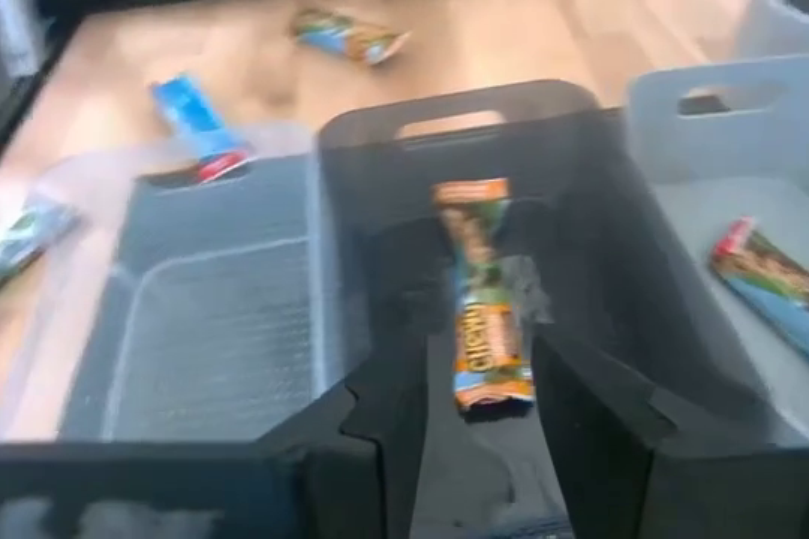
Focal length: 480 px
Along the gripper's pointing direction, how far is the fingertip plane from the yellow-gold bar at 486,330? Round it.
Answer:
It's 11 centimetres.
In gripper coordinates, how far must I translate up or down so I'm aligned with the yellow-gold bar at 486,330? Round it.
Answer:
It's 5 centimetres down.
